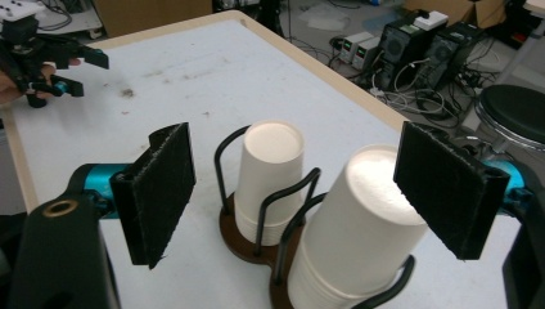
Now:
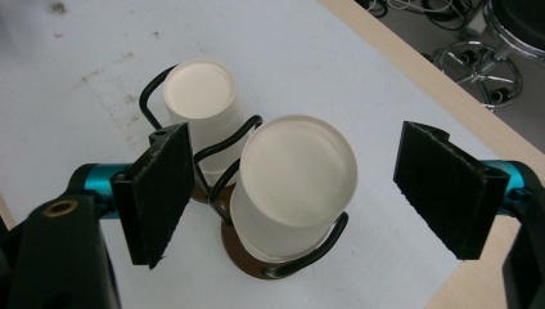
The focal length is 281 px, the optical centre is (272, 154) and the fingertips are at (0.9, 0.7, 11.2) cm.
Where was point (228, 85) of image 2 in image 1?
[296, 141]
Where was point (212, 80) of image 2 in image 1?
[284, 135]
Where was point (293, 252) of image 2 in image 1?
[368, 289]
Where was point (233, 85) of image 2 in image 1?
[302, 140]
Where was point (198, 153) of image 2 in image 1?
[269, 197]
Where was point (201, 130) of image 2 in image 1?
[273, 174]
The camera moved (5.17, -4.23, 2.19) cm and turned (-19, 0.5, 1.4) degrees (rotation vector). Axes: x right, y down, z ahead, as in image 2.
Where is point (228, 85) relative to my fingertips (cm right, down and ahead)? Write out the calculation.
Match in image 1: (296, 141)
Lens distortion: small
With the camera's turn undone = (296, 141) rotated by (19, -0.5, -1.4) degrees = (294, 42)
Shift in x = 294 - 228 = 66 px
Pixels from centre = 294 - 272 = 22 px
Depth = (focal length · move right - pixels from centre · move ahead) / shift = (281 · 5.17 - 22 · 2.19) / 66 = (1452.77 - 48.18) / 66 = 1404.59 / 66 = 21.3 cm
Right of the camera = (x - centre x) · depth / focal length = (228 - 272) · 21.3 / 281 = -3.3 cm
Down from the camera = (y - centre y) · depth / focal length = (85 - 154) · 21.3 / 281 = -5.2 cm
From the fingertips = (right, down, depth) - fingertips = (-3.3, -5.2, 21.3) - (0.9, 0.7, 11.2) = (-4.2, -5.9, 10.1) cm
Between the fingers? no
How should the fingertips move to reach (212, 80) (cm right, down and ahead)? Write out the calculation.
Match in image 1: (284, 135)
Lens distortion: small
With the camera's turn undone = (284, 135) rotated by (19, -0.5, -1.4) degrees = (281, 35)
Shift in x = 281 - 212 = 69 px
Pixels from centre = 281 - 272 = 9 px
Depth = (focal length · move right - pixels from centre · move ahead) / shift = (281 · 5.17 - 9 · 2.19) / 69 = (1452.77 - 19.71) / 69 = 1433.06 / 69 = 20.8 cm
Right of the camera = (x - centre x) · depth / focal length = (212 - 272) · 20.8 / 281 = -4.4 cm
Down from the camera = (y - centre y) · depth / focal length = (80 - 154) · 20.8 / 281 = -5.5 cm
From the fingertips = (right, down, depth) - fingertips = (-4.4, -5.5, 20.8) - (0.9, 0.7, 11.2) = (-5.3, -6.2, 9.6) cm
Between the fingers? no
